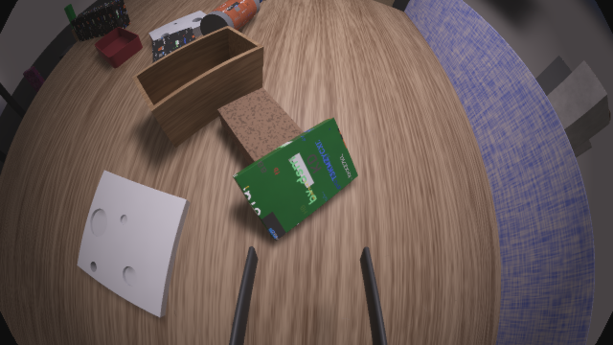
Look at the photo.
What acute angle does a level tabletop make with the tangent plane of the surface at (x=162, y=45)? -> 0°.
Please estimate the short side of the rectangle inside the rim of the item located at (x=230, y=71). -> 2.8 inches.
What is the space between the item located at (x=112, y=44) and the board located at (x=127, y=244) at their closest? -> 10.0 inches.
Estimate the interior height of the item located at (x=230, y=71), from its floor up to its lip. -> 2.7 inches.
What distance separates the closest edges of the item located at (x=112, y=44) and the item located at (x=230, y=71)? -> 8.1 inches.
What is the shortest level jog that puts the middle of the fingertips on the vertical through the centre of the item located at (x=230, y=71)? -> 9.3 inches.
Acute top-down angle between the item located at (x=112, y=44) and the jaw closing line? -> 32°.
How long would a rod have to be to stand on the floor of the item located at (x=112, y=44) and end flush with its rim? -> 1.2 inches.
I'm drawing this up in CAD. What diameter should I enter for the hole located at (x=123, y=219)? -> 0.5 inches.
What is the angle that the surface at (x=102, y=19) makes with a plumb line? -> 0°.
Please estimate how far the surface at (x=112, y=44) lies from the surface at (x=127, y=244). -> 19.8 inches.
